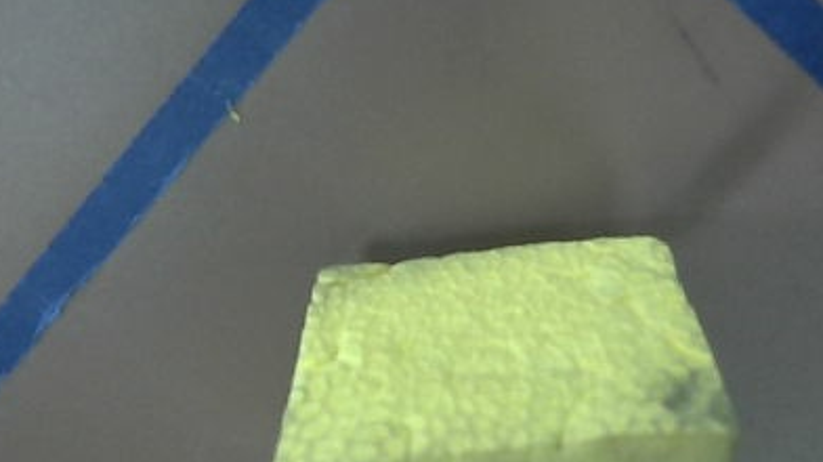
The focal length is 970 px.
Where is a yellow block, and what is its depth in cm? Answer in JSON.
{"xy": [509, 439], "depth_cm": 11.6}
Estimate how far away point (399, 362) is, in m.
0.134
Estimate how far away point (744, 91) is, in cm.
17.0
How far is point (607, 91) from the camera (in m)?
0.171
